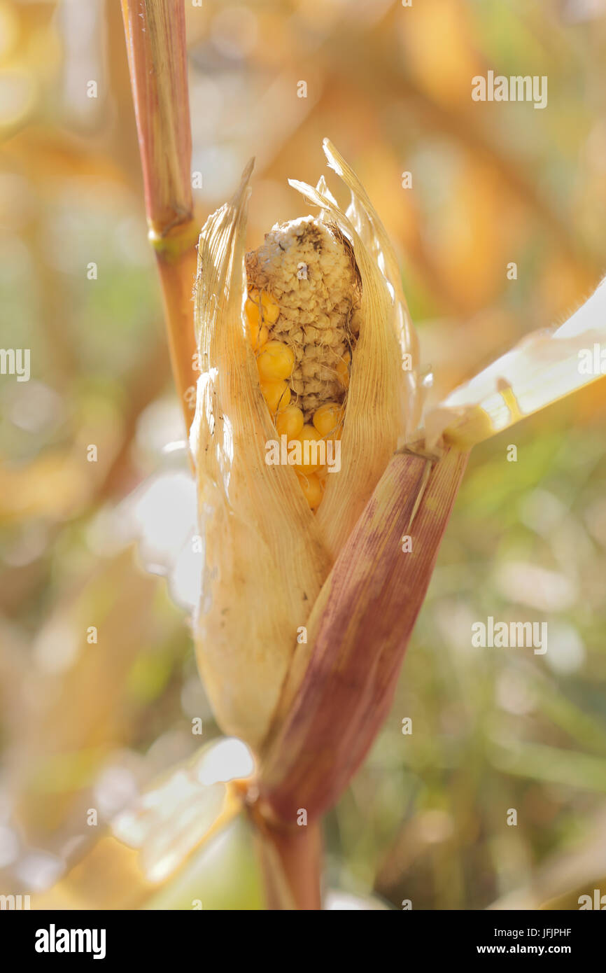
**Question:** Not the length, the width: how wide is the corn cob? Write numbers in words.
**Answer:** Two inches

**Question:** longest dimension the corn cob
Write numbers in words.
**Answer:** Seven inches

